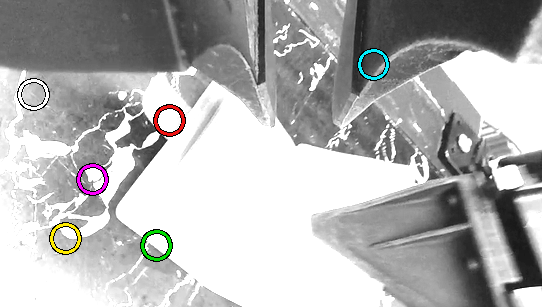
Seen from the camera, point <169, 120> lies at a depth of 186 millimetres.
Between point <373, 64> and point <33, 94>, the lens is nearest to point <373, 64>.
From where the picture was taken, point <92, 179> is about 169 millimetres away.
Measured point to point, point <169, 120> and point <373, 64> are 130 millimetres apart.
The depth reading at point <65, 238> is 157 millimetres.
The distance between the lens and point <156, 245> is 167 millimetres.
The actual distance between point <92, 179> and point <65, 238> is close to 28 millimetres.
